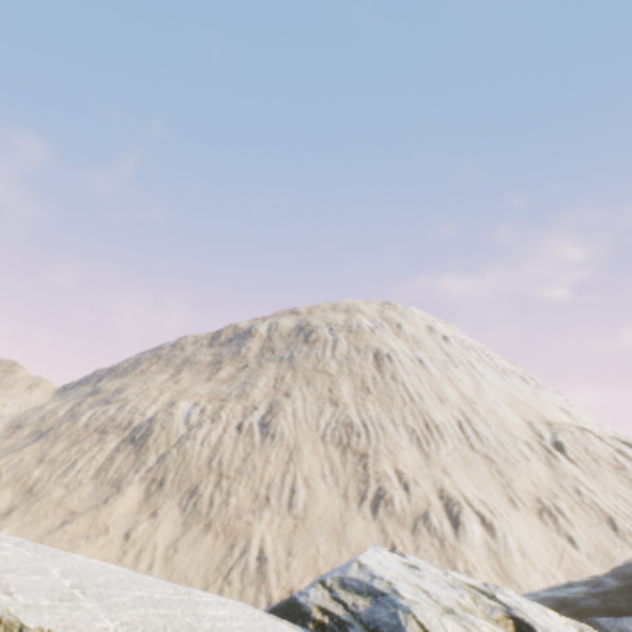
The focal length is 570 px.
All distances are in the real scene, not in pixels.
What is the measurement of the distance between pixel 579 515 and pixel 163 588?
156ft

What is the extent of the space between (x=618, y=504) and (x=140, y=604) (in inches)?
2076

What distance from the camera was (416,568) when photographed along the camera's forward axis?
18.7 m

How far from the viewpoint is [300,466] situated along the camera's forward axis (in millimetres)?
51736

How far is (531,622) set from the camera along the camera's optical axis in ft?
52.0

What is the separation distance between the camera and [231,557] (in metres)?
39.6

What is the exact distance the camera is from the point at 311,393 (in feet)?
215

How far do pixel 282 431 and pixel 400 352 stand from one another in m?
26.0

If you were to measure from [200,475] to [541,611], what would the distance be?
3679cm

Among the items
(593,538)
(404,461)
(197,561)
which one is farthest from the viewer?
(404,461)

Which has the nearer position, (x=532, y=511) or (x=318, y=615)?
(x=318, y=615)

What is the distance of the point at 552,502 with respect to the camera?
51.7m

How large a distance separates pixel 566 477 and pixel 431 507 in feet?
57.7

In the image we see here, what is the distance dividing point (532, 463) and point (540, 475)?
7.57 feet

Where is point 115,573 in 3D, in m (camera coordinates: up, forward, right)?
(-5.81, 11.78, -4.47)

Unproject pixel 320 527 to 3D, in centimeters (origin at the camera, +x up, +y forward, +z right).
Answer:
(-1675, 4385, 17)

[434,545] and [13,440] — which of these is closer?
[434,545]

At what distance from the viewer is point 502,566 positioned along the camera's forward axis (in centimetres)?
4122

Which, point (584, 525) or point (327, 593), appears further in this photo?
point (584, 525)

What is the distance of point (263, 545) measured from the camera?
40874 millimetres

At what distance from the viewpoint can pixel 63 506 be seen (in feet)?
152

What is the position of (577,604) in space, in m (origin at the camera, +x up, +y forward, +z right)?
(-13.07, 26.61, 11.44)

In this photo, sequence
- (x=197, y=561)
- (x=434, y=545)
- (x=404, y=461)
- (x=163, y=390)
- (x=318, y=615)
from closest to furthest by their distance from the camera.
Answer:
(x=318, y=615) < (x=197, y=561) < (x=434, y=545) < (x=404, y=461) < (x=163, y=390)
